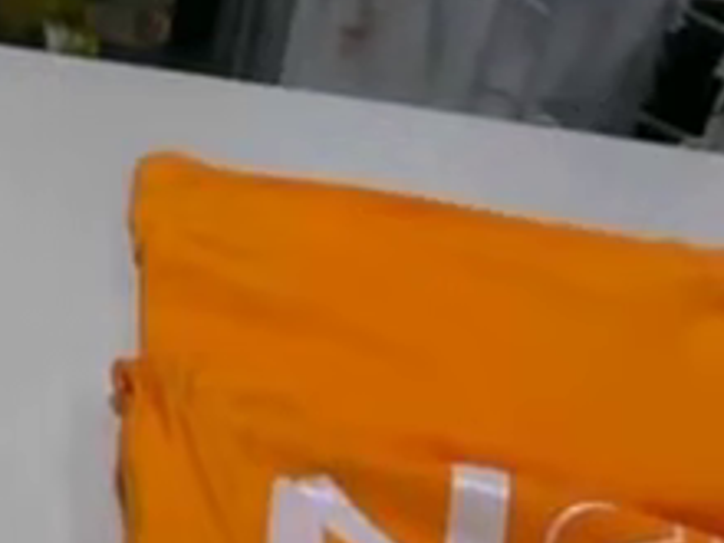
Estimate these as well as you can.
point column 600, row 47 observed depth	218.8 cm
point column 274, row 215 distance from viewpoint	44.0 cm
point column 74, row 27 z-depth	173.7 cm
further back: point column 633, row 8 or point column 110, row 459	point column 633, row 8
